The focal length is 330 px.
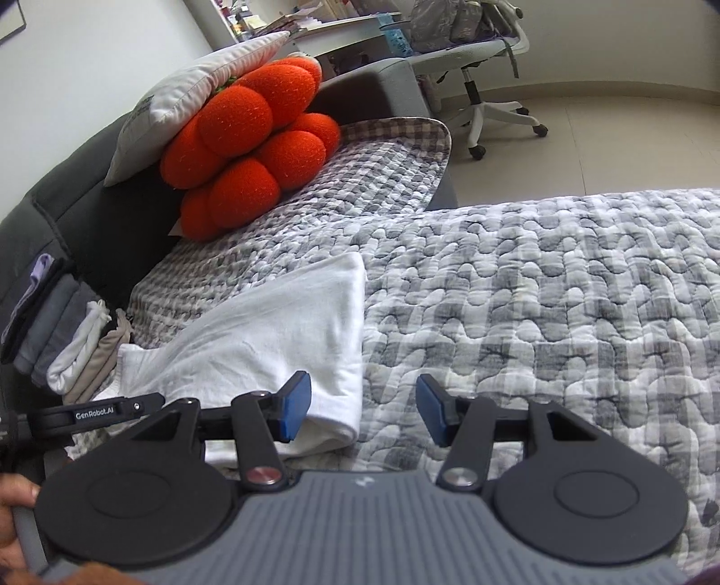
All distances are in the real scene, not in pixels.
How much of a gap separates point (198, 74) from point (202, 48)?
2.930 feet

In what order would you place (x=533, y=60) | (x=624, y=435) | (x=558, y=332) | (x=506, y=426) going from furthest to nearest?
(x=533, y=60)
(x=558, y=332)
(x=624, y=435)
(x=506, y=426)

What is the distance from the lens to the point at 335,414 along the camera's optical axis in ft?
0.55

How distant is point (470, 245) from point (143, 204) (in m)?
0.72

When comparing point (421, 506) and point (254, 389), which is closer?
point (421, 506)

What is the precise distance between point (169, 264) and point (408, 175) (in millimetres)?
496

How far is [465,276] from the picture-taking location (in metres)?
0.22

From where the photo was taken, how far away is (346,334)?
21.3 centimetres

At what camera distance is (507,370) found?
0.531 feet

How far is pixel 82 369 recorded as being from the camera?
15.24 inches

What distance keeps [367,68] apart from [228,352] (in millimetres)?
605

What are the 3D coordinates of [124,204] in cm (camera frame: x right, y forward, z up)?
(-54.6, 61.1, 21.7)

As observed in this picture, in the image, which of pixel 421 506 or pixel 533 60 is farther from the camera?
pixel 533 60

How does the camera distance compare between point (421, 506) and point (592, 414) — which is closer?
point (421, 506)

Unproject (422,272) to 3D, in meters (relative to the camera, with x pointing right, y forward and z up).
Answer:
(0.045, 0.244, 0.019)

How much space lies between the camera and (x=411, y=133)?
0.58 meters

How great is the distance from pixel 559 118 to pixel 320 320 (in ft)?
5.34

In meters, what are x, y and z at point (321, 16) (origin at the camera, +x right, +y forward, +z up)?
(-0.213, 1.299, 1.499)

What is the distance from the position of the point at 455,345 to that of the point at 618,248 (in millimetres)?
134

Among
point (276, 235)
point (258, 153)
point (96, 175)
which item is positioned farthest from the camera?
point (96, 175)

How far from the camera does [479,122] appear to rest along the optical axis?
1.23m

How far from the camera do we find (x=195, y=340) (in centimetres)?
28.8

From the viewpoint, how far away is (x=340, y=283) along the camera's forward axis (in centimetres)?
25.1
